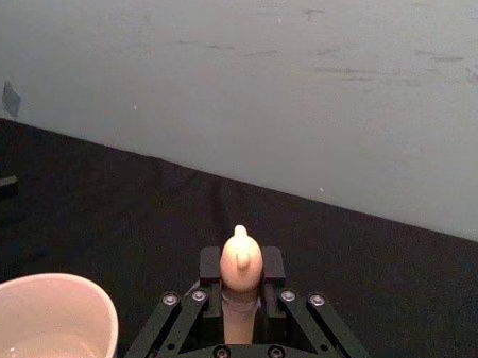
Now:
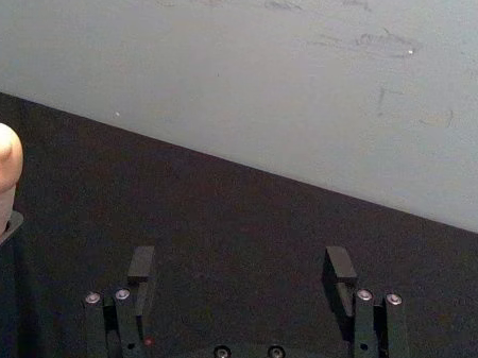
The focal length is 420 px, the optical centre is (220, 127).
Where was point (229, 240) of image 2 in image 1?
[461, 323]
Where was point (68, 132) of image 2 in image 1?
[281, 210]
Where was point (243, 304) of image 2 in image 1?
out of view
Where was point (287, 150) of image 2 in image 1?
out of view
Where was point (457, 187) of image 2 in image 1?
out of view
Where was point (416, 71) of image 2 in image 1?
out of view
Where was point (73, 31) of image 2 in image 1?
[277, 121]
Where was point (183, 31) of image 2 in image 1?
[380, 112]
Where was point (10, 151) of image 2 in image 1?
moved
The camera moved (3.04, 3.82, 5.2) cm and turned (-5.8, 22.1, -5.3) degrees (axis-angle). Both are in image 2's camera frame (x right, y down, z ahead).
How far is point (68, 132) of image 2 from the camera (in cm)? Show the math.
Match in image 1: (281, 210)
Lens distortion: small
With the camera's turn undone = (281, 210) rotated by (5.8, -22.1, 5.3) degrees = (111, 165)
Disparity in x = 111 - 68 = 43 px
Pixels from centre = 111 - 220 = -109 px
Depth = (focal length × move right - pixels from centre × move ahead) / disparity = (420 × 3.04 - (-109) × 5.2) / 43 = (1276.8 - (-566.8)) / 43 = 1843.6 / 43 = 42.9 cm
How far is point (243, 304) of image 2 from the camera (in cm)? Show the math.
Match in image 1: out of view, so can't triangulate
Depth by eye ≈ 29.1 cm
